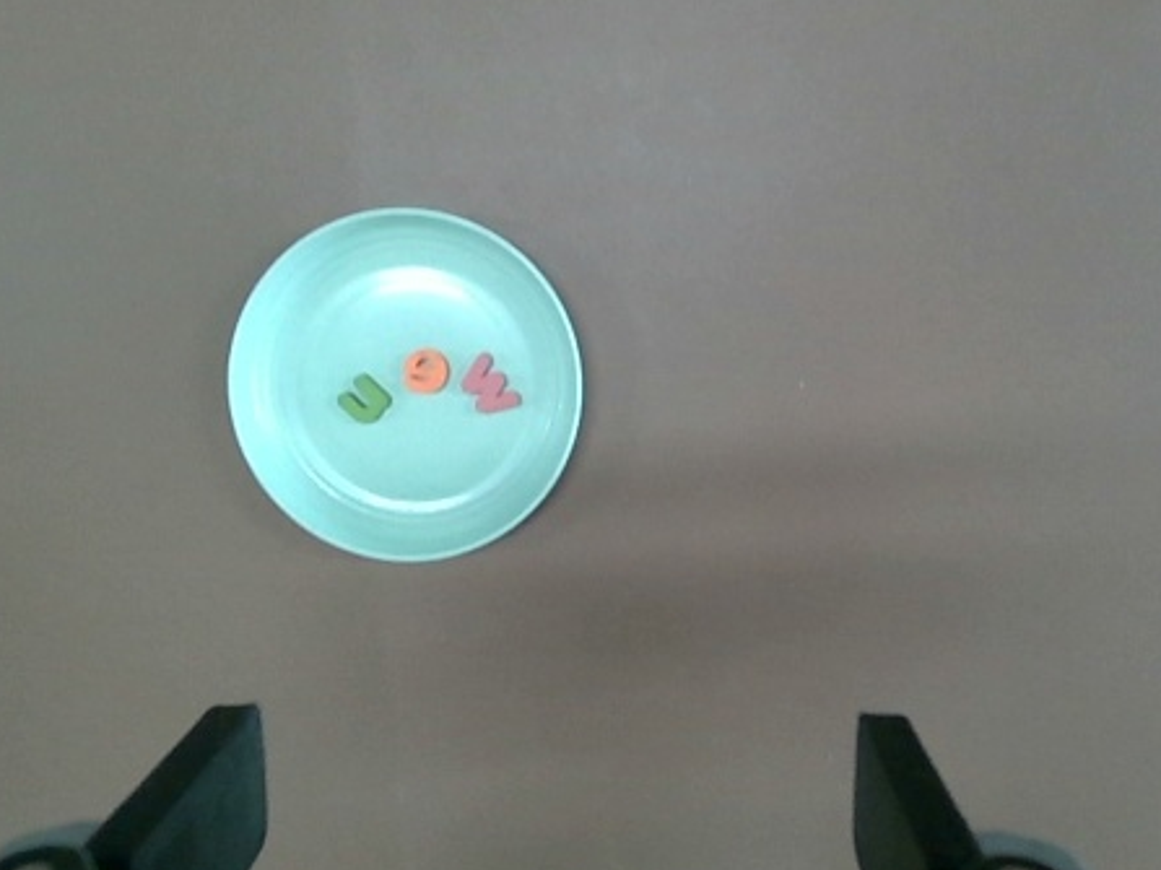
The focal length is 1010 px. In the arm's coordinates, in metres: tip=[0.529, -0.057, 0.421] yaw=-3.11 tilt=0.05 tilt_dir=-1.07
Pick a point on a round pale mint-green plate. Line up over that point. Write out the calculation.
Round pale mint-green plate: at (406, 466)
Going straight down, the gripper lands at: (625, 416)
Gap right in the image ~ -0.128 m
Gap up in the image ~ -0.027 m
Image right, in the arm's axes = (cos(yaw), sin(yaw)) = (cos(-3.11), sin(-3.11)) = (-1.000, -0.032)
Image up, in the arm's axes = (-sin(yaw), cos(yaw)) = (0.032, -1.000)
Move = gap right * image right + gap up * image up = -0.128 * (-1.000, -0.032) + (-0.027) * (0.032, -1.000) = (0.127, 0.031) m
Goal = tip + move = (0.529, -0.057) + (0.127, 0.031) = (0.656, -0.026) m
Distance to move = sqrt(0.127**2 + 0.031**2) = 0.131 m
Lined up before the move (within 0.02 m)? 0.131 >= 0.02, so no
